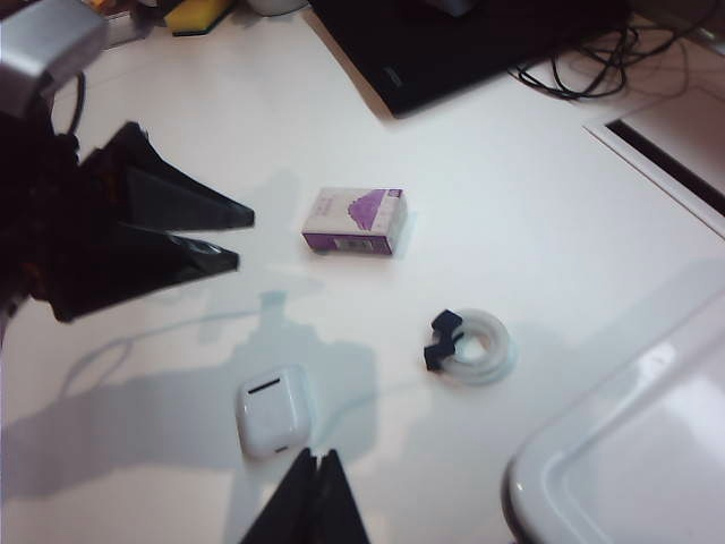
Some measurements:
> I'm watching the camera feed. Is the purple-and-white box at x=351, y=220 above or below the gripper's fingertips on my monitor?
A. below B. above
B
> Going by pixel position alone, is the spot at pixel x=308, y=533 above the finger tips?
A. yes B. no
B
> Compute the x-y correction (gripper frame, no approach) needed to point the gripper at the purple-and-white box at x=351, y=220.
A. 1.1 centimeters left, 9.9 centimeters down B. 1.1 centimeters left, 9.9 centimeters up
A
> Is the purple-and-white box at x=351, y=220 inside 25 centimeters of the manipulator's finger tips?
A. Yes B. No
B
